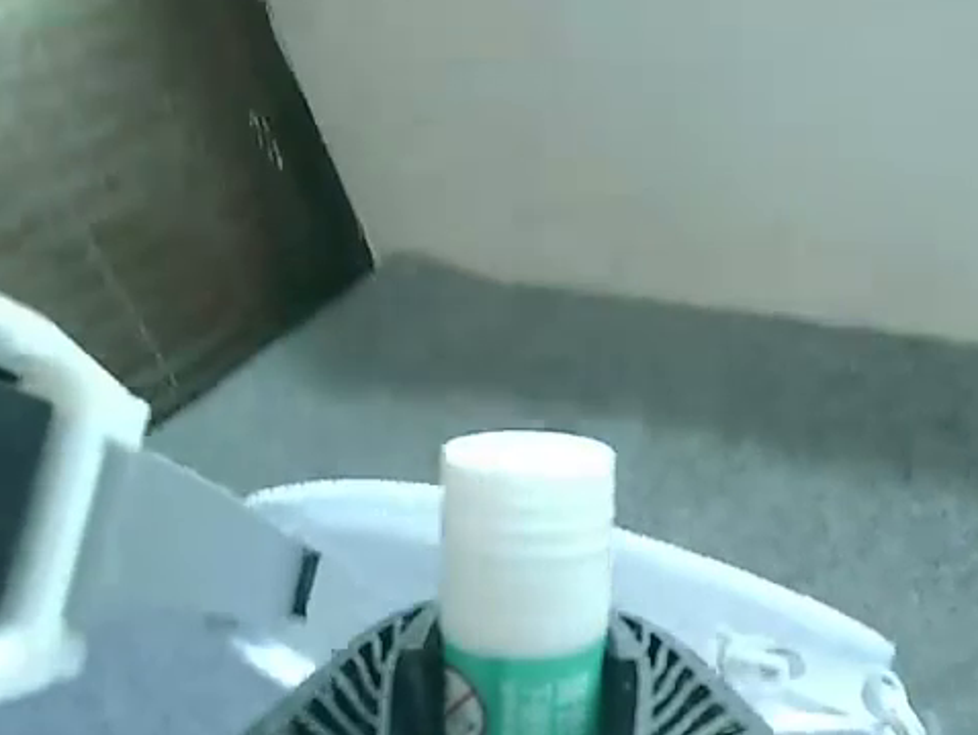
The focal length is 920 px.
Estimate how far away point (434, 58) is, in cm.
56.4
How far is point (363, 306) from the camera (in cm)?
71.5
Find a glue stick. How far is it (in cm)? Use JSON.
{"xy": [528, 494], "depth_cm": 10.1}
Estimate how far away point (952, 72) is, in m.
0.398
